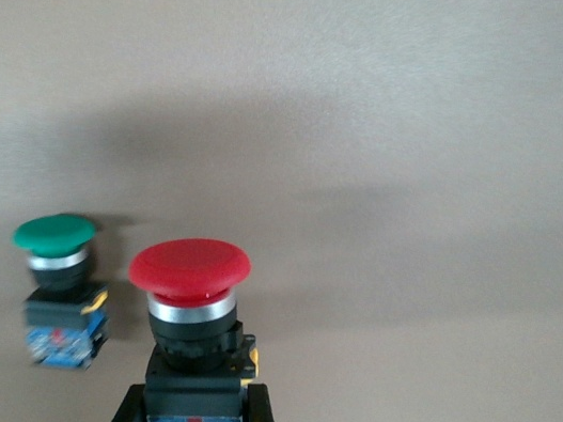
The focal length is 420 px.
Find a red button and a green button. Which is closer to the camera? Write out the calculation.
Red button: pixel (187, 271), depth ≈ 13.3 cm
Green button: pixel (57, 236), depth ≈ 20.4 cm
Comparison: 13.3 < 20.4
Closer to the camera: red button
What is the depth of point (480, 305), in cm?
22.2
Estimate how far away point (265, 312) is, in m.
0.237
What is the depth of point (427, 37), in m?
0.182
